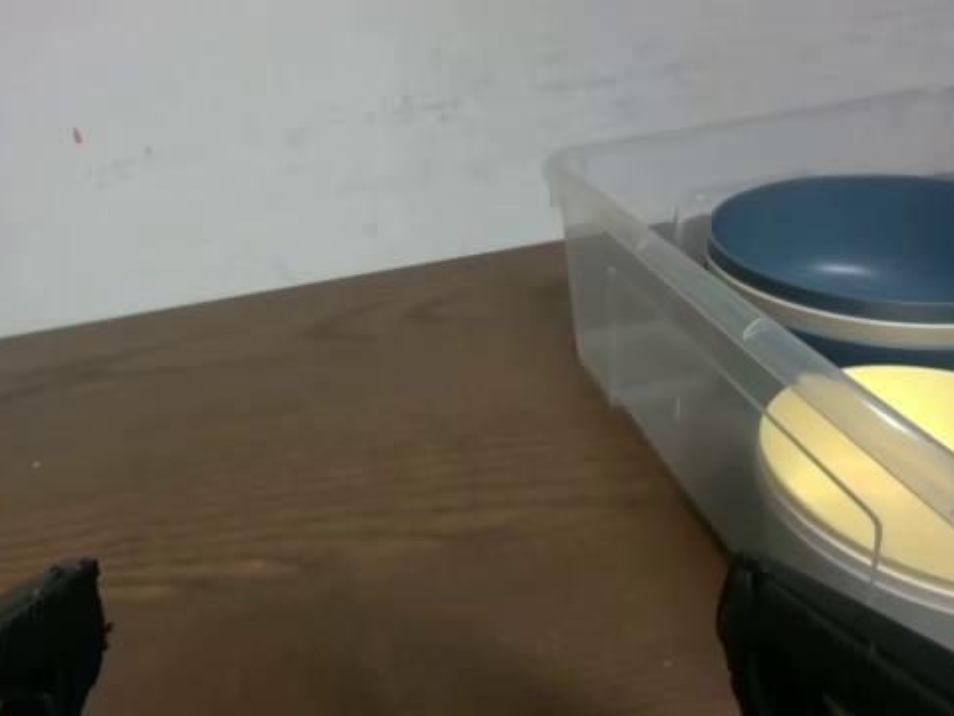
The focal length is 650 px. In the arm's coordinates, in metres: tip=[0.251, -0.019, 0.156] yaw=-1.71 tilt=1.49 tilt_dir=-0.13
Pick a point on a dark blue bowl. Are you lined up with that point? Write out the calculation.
Dark blue bowl: at (885, 247)
Going straight down, the gripper lands: below the picture
Offset right in the picture ≈ 0.286 m
Offset up in the picture ≈ 0.308 m
Picture right, in the arm's axes = (cos(yaw), sin(yaw)) = (cos(-1.71), sin(-1.71)) = (-0.139, -0.990)
Picture up, in the arm's axes = (-sin(yaw), cos(yaw)) = (0.990, -0.139)
Move = offset right · picture right + offset up · picture up = 0.286 · (-0.139, -0.990) + 0.308 · (0.990, -0.139) = (0.265, -0.326) m
New position = tip + move = (0.251, -0.019) + (0.265, -0.326) = (0.516, -0.345) m
Length of the move = √(0.265² + (-0.326)²) = 0.420 m
Lined up (within 0.02 m)? 0.420 ≥ 0.02, so no
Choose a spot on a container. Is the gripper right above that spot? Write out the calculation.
Container: at (692, 358)
Going straight down, the gripper lands: below the picture
Offset right in the picture ≈ 0.113 m
Offset up in the picture ≈ 0.165 m
Picture right, in the arm's axes = (cos(yaw), sin(yaw)) = (cos(-1.71), sin(-1.71)) = (-0.139, -0.990)
Picture up, in the arm's axes = (-sin(yaw), cos(yaw)) = (0.990, -0.139)
Move = offset right · picture right + offset up · picture up = 0.113 · (-0.139, -0.990) + 0.165 · (0.990, -0.139) = (0.148, -0.135) m
New position = tip + move = (0.251, -0.019) + (0.148, -0.135) = (0.399, -0.154) m
Length of the move = √(0.148² + (-0.135)²) = 0.200 m
Lined up (within 0.02 m)? 0.200 ≥ 0.02, so no
